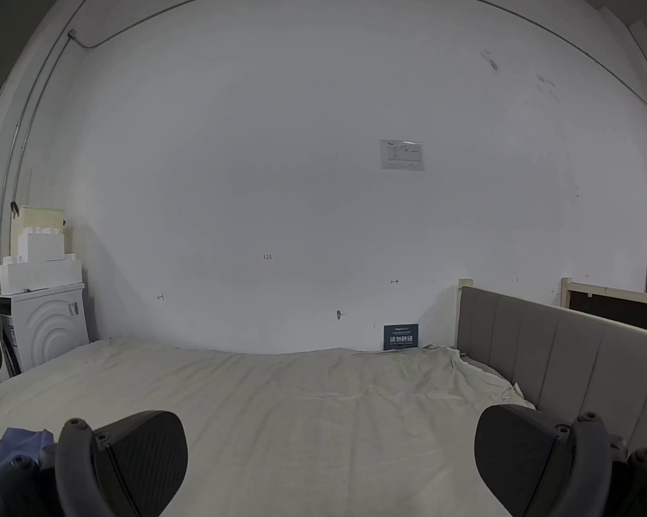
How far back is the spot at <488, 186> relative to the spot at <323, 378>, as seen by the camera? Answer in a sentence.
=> The spot at <488, 186> sits 0.31 meters further back.
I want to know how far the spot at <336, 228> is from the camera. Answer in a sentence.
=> I'd estimate 1.23 meters.
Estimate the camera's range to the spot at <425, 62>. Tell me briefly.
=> About 1.21 meters from the camera.
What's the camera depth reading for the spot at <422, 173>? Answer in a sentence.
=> The spot at <422, 173> sits about 1.21 meters away.
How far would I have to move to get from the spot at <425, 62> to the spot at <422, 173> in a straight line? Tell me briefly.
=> 0.77 meters
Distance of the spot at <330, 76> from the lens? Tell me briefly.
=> 1.23 meters from the camera.
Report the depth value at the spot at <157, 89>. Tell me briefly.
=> 1.27 meters.
